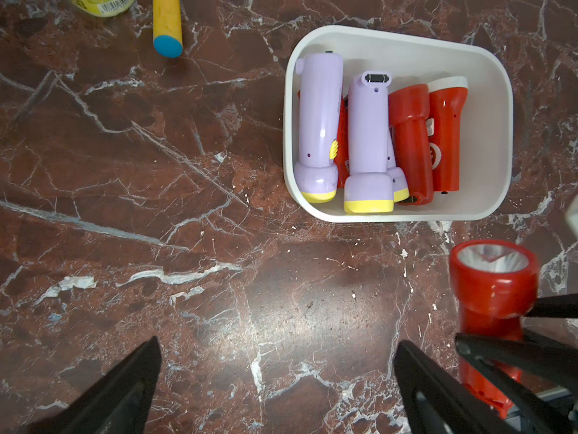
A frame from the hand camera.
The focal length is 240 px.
the white box located at column 487, row 113 camera range: 28 cm
the spot at column 135, row 307/the spot at column 406, row 18 closer to camera: The spot at column 135, row 307
est. distance the white box located at column 487, row 113 to the spot at column 406, row 18: 15 cm
measured depth of the spot at column 414, row 59: 26 cm
